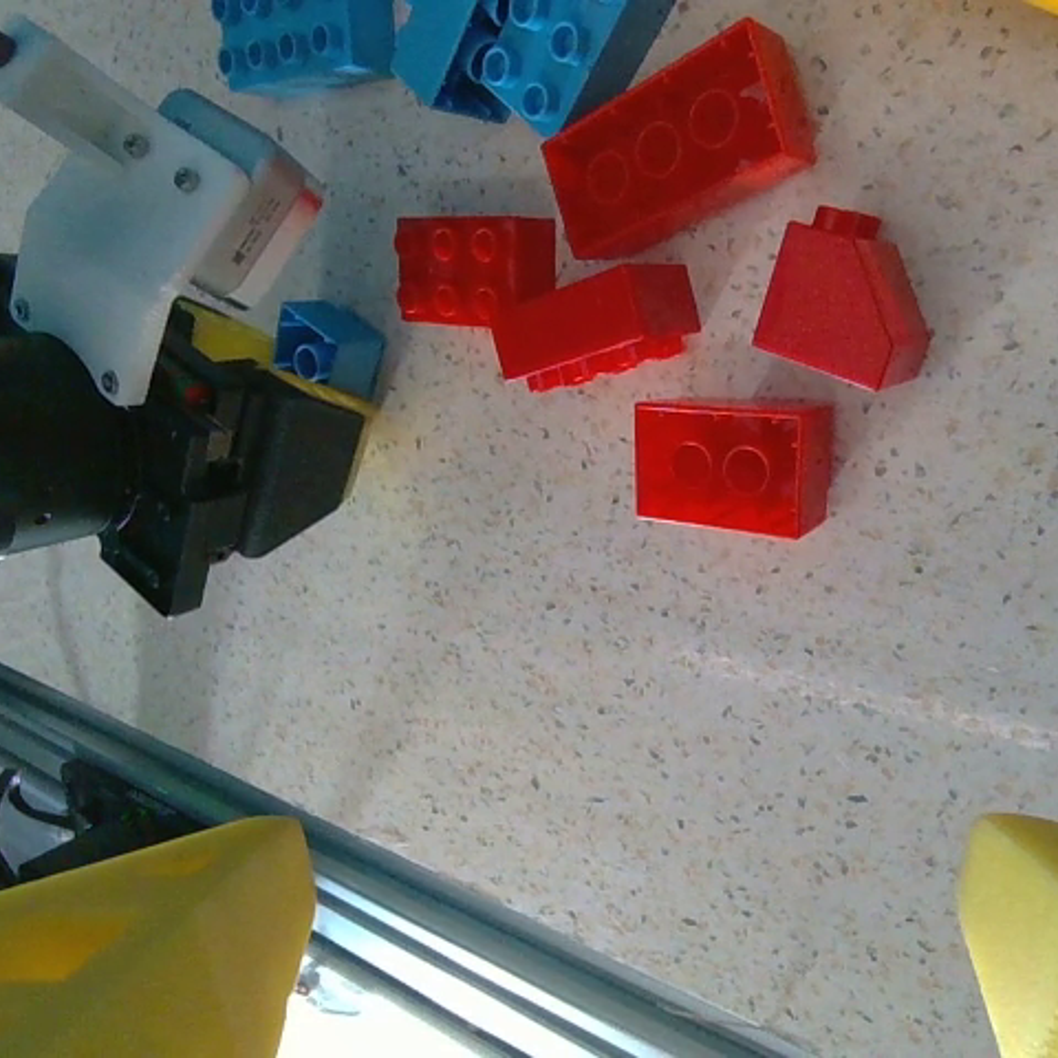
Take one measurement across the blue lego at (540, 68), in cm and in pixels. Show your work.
Real span ≈ 4.2 cm
Edges: (483, 68), (638, 68)
Apparent span = 638 - 483 = 155 px
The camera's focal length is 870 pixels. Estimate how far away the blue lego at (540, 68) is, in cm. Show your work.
Distance = focal length * real span / apparent span = 870 * 4.2 / 155 = 23.6 cm
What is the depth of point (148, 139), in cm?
20.6
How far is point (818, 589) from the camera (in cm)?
23.9
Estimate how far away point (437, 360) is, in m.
0.297
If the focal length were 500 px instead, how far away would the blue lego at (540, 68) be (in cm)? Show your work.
Distance = focal length * real span / apparent span = 500 * 4.2 / 155 = 13.5 cm
